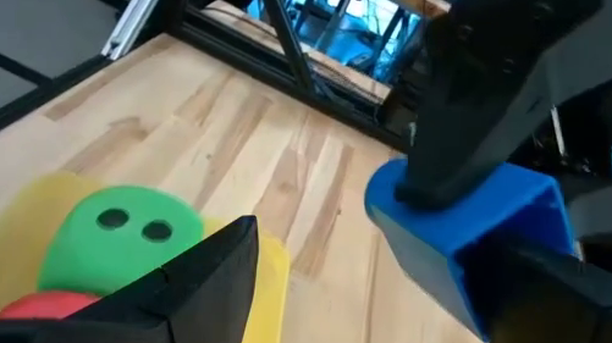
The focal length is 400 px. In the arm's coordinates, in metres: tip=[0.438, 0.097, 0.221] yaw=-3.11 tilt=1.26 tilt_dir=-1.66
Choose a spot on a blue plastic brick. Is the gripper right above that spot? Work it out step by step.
Blue plastic brick: at (513, 205)
Where the gripper would land: (365, 236)
Gap right in the picture ≈ 0.023 m
Gap up in the picture ≈ -0.008 m, after correcting for the viewing angle (in raw pixels, the point is above the landing spot)
Picture right, in the arm's axes = (cos(yaw), sin(yaw)) = (cos(-3.11), sin(-3.11)) = (-1.000, -0.032)
Picture up, in the arm's axes = (-sin(yaw), cos(yaw)) = (0.032, -1.000)
Move = gap right × picture right + gap up × picture up = 0.023 × (-1.000, -0.032) + (-0.008) × (0.032, -1.000) = (-0.023, 0.007) m
New position = tip + move = (0.438, 0.097) + (-0.023, 0.007) = (0.415, 0.104) m
Distance to move = √((-0.023)² + 0.007²) = 0.024 m
Lined up (within 0.02 m)? 0.024 ≥ 0.02, so no
